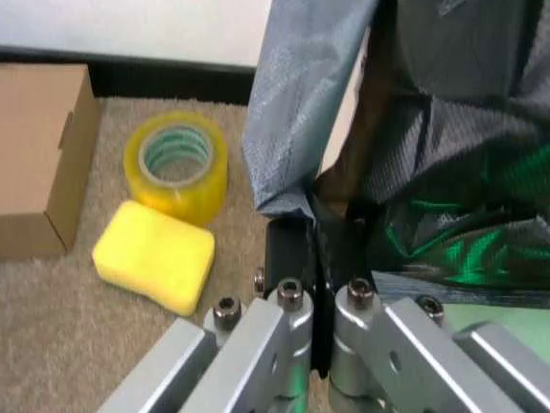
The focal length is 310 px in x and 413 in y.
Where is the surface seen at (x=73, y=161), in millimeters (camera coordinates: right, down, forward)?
(-236, -40, 366)

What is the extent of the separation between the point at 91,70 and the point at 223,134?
0.201 m

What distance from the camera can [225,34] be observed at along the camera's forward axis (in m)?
0.442

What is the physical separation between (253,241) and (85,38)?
317 mm

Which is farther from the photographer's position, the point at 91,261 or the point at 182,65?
the point at 182,65

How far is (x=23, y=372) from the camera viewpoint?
0.282 metres

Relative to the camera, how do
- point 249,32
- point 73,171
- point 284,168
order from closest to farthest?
point 284,168
point 73,171
point 249,32

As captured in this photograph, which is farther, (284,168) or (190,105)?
(190,105)

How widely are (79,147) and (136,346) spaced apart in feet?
0.669

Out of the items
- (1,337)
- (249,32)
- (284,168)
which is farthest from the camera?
(249,32)

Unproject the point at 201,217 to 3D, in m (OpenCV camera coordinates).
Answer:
(-0.089, 0.011, 0.380)

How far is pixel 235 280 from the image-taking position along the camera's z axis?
0.354 m

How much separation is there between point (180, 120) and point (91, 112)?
4.91 inches

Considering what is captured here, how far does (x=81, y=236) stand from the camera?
35.9 cm

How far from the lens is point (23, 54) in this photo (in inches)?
16.94

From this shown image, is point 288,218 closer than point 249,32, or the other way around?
point 288,218

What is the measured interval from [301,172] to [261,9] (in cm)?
35.9

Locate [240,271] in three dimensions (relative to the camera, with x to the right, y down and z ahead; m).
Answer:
(-0.040, 0.056, 0.361)

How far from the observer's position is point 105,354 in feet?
0.975

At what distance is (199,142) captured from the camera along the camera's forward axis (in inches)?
16.15

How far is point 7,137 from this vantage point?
33.8 cm

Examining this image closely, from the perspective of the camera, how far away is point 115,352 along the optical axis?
0.981 feet

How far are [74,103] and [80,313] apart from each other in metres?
0.191
